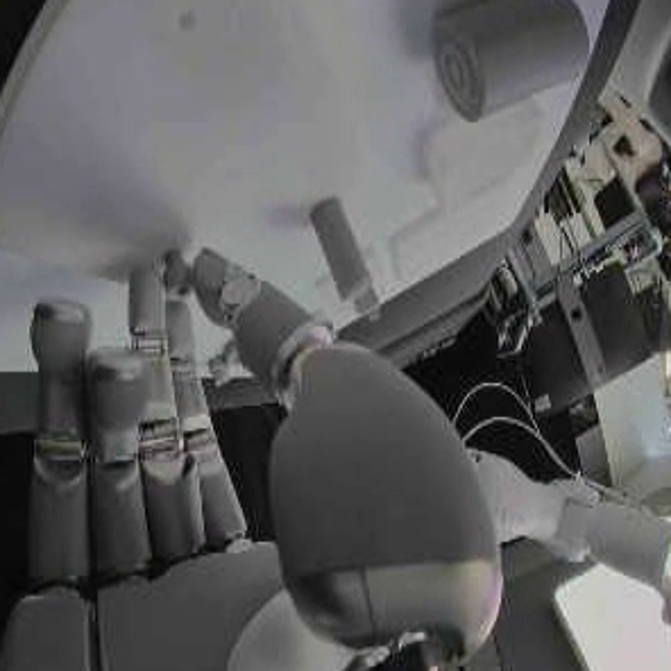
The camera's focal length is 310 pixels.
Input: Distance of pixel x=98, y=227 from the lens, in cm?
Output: It's about 8.3 cm away.
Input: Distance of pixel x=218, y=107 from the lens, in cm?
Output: Around 7.9 cm.
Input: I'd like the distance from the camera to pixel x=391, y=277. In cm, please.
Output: 32.1 cm from the camera.
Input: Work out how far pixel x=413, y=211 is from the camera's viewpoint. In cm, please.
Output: Roughly 22.1 cm.
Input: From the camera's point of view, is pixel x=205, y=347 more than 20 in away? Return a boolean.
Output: false
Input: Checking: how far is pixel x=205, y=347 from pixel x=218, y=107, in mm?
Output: It comes to 194 mm.
